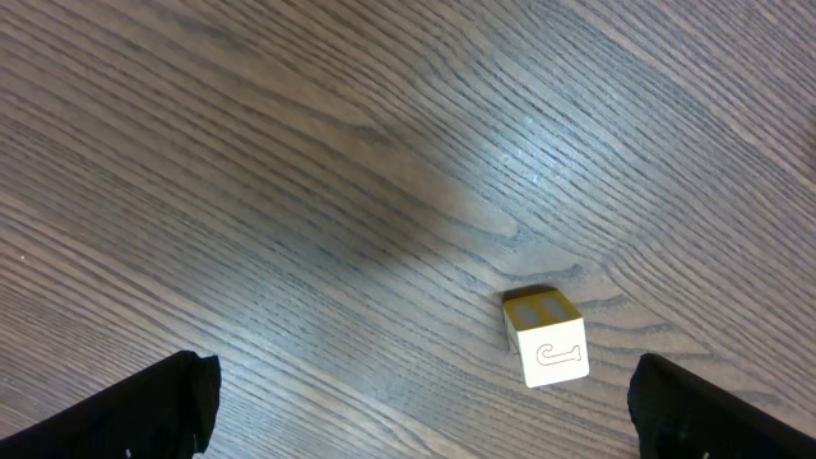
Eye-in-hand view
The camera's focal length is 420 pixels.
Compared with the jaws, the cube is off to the right.
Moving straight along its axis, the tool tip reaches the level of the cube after 8.0 cm.
